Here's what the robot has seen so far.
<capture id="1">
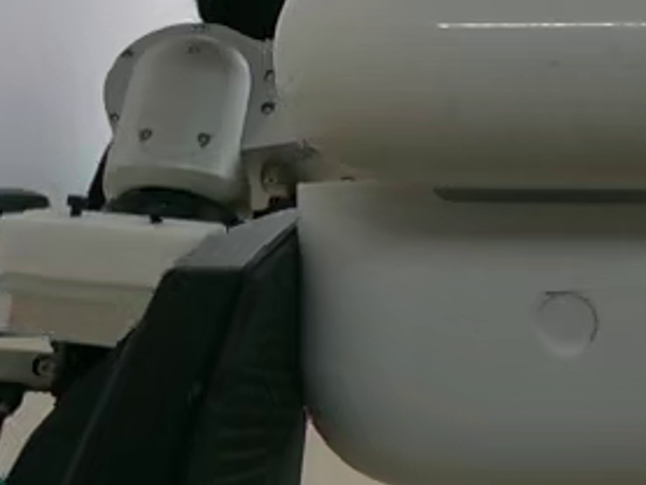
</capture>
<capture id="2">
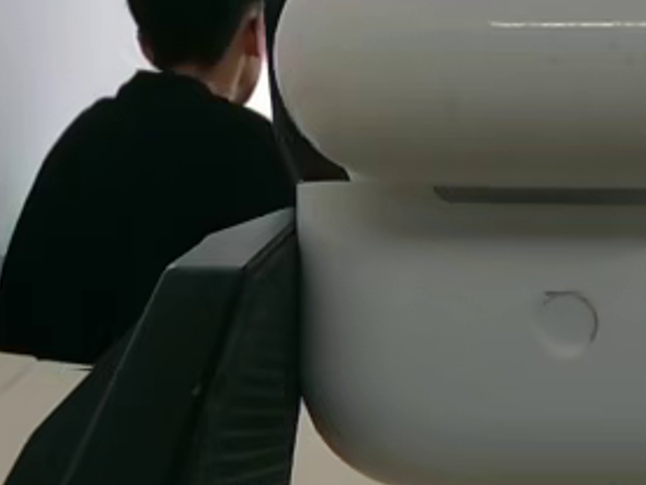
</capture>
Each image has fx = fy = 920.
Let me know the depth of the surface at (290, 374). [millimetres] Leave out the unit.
89
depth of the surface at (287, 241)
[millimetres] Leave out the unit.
91
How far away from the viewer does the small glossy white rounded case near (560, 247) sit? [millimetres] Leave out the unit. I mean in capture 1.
83
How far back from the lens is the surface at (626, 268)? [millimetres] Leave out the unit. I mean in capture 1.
82
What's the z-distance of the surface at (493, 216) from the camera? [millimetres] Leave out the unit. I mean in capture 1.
84
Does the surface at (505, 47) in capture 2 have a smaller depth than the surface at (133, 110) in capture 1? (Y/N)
Y
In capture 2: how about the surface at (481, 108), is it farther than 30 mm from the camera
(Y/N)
Y
